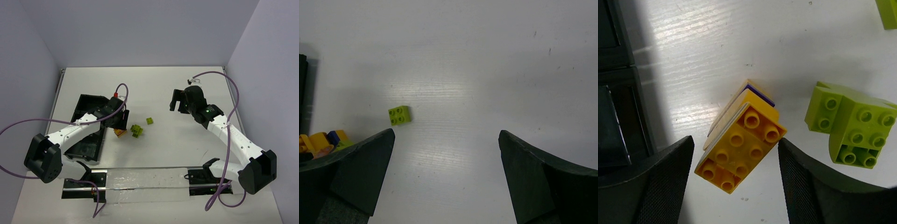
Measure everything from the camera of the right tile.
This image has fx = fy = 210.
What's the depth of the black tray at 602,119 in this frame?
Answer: Looks like 22.0 cm.
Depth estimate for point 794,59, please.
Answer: Roughly 20.5 cm.
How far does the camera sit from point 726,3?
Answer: About 18.8 cm from the camera.
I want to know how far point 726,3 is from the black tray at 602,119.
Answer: roughly 17.4 cm
